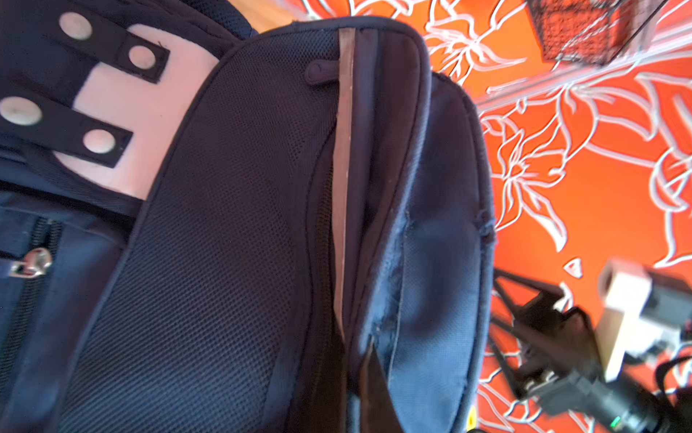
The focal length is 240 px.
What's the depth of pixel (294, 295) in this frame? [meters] 0.100m
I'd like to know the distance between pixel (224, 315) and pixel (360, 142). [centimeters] 8.5cm
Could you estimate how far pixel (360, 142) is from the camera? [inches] 3.9in
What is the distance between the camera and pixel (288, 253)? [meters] 0.106m
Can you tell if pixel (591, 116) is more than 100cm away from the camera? Nope
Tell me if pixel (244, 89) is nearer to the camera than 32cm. Yep
